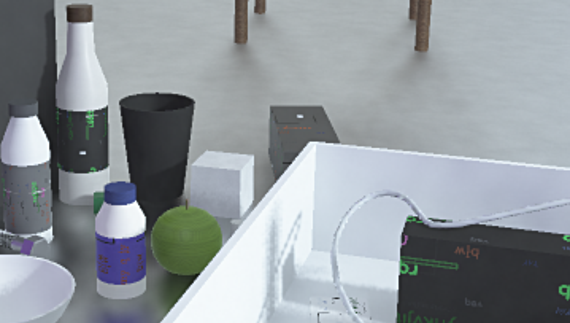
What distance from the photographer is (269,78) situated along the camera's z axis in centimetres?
181.9

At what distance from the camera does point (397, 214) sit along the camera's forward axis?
1.03 m

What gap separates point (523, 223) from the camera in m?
1.00

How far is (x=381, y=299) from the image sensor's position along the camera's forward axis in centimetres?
95.8

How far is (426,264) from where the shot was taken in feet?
2.88

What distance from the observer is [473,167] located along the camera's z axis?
39.21 inches

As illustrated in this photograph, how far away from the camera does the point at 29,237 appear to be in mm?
1014
